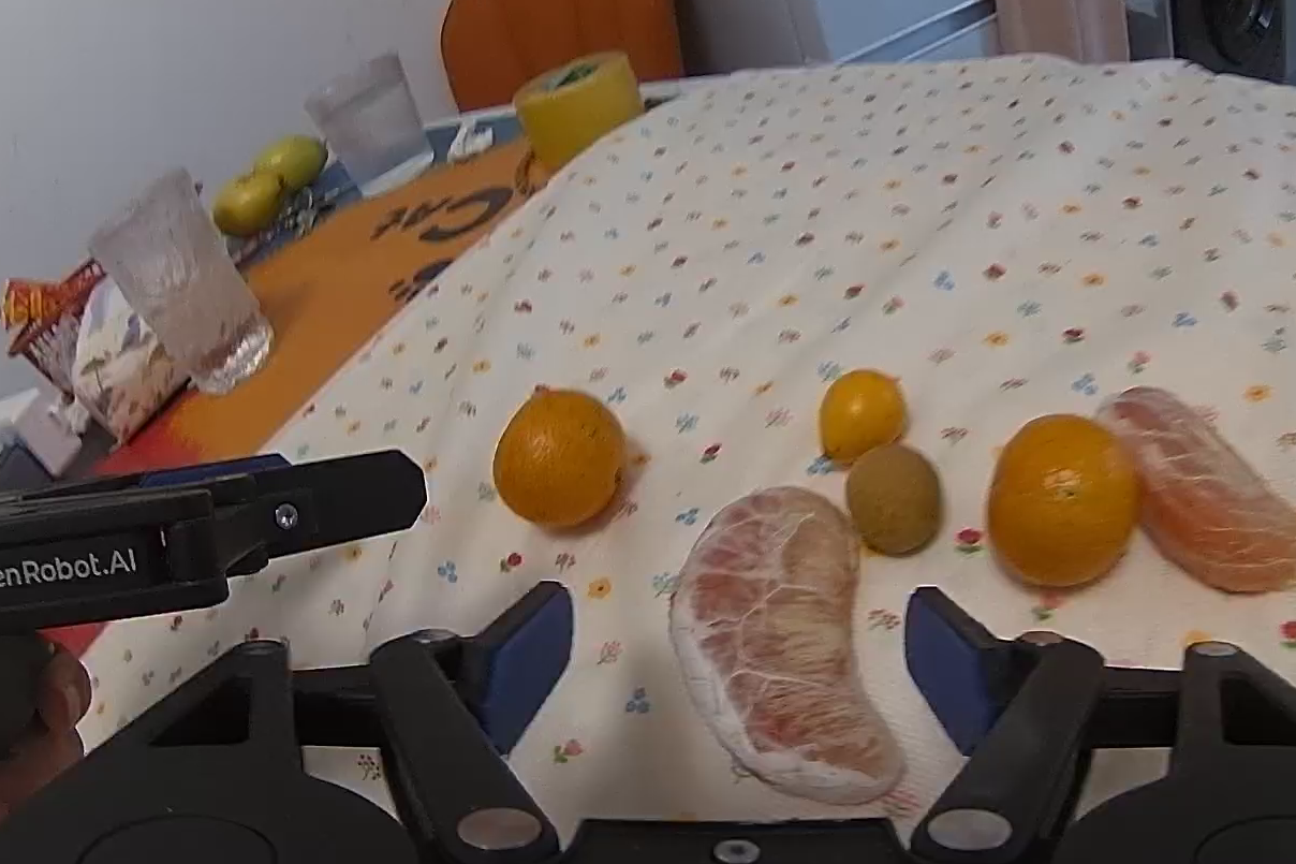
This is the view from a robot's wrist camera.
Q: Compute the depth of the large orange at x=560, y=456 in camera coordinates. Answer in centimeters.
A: 22 cm
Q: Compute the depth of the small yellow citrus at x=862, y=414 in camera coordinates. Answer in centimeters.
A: 22 cm
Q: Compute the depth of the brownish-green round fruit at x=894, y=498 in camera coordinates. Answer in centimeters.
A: 19 cm
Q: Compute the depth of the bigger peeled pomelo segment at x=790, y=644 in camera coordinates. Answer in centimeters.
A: 18 cm
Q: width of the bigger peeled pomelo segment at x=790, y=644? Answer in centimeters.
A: 4 cm
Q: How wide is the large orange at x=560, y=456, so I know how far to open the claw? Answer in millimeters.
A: 39 mm
